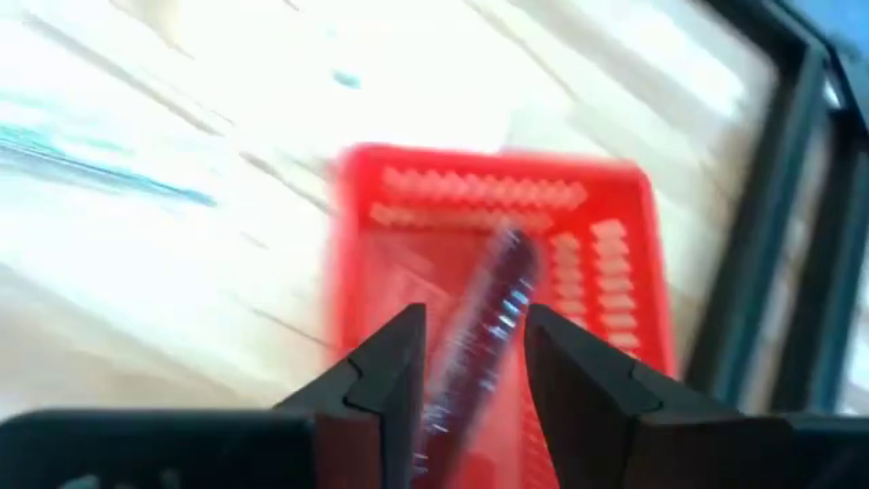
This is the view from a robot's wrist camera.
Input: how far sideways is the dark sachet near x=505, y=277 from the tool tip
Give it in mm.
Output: right by 18 mm
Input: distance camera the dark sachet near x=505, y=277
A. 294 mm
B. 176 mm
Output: B.
